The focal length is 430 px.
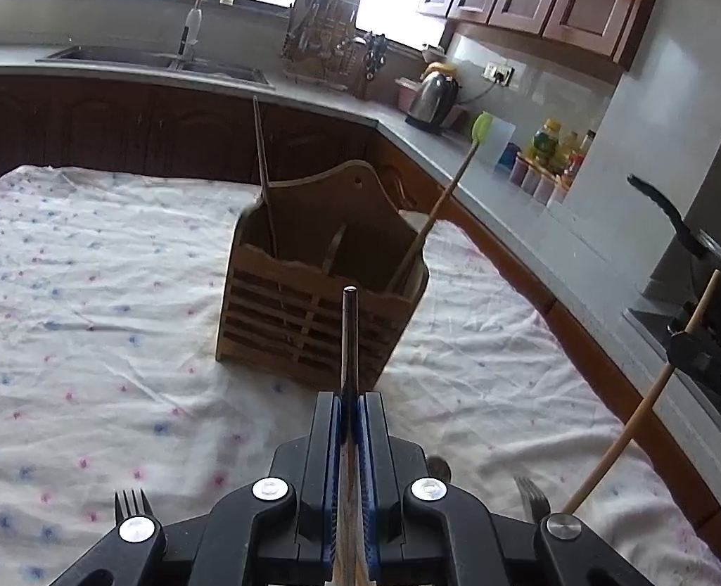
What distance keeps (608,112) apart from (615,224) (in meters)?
0.303

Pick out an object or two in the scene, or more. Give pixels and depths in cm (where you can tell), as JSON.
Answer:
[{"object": "metal chopstick", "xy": [349, 349]}, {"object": "slatted wooden utensil holder", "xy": [319, 300], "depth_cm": 32.7}, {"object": "table", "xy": [62, 321], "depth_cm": 32.4}, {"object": "green-tipped wooden utensil", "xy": [446, 198]}, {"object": "sink", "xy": [161, 57], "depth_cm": 131.8}]

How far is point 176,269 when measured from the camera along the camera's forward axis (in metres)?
0.442

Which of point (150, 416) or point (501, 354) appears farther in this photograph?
point (501, 354)

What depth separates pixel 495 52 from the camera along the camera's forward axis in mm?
1644

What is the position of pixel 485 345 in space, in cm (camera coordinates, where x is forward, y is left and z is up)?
(52.9, -15.7, -6.6)

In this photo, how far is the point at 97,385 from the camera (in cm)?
28.9

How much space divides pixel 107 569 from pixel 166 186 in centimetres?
60.8

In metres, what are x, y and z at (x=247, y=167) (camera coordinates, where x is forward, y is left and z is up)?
(1.335, 0.365, 0.408)

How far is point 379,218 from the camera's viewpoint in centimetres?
35.8

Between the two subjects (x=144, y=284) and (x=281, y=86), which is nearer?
(x=144, y=284)

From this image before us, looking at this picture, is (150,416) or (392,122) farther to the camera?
(392,122)

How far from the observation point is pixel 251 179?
136.3 cm

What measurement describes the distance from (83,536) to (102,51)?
5.670ft

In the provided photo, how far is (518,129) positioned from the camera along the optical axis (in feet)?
4.944

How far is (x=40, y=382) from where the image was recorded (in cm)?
26.6

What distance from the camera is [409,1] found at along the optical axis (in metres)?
1.762

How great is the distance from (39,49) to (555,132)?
1.878m
